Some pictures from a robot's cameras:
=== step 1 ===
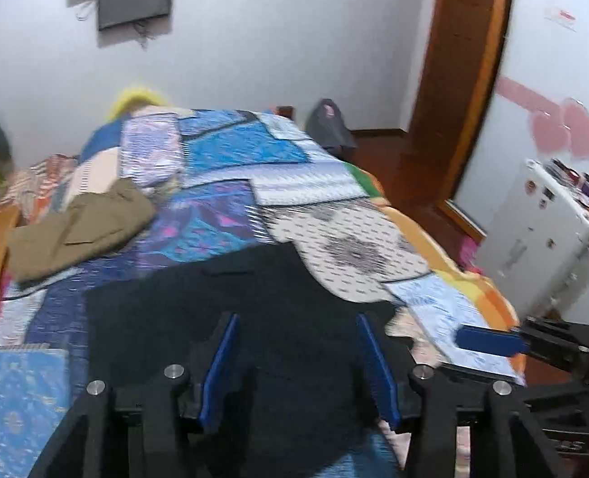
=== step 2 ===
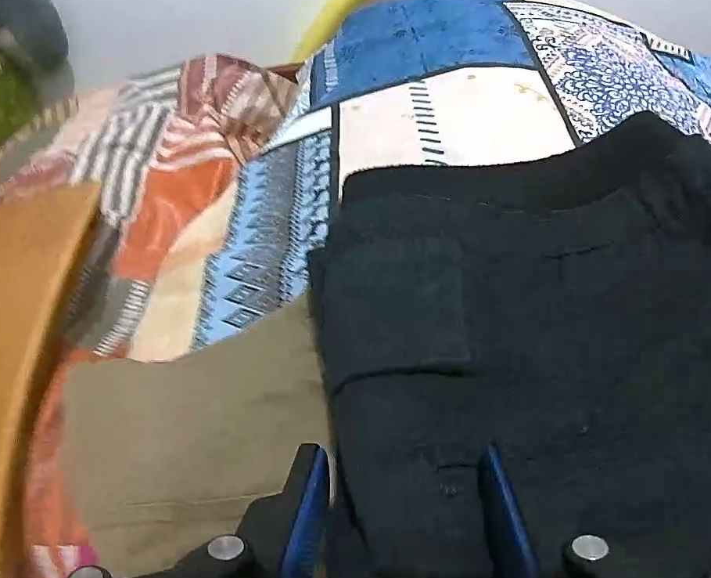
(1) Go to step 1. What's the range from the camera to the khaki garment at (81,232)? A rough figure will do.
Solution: About 15 in
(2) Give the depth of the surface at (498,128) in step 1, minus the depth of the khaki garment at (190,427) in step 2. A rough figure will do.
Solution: 33 in
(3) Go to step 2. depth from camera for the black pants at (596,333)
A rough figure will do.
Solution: About 5 in
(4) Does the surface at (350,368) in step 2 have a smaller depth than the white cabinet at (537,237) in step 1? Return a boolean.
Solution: True
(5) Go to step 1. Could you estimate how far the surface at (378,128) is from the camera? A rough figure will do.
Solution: About 87 in
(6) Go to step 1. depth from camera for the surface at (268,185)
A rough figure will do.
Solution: About 20 in
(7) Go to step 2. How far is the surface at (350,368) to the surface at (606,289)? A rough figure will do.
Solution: About 3 in
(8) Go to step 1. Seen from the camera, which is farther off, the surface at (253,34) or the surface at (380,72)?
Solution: The surface at (380,72)
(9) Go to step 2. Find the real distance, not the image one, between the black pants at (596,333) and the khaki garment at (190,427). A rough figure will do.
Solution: About 5 in
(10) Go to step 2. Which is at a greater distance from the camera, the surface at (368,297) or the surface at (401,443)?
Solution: The surface at (368,297)
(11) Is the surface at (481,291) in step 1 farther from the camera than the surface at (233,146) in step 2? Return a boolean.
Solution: False
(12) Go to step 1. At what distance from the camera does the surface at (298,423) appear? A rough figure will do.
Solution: About 6 in
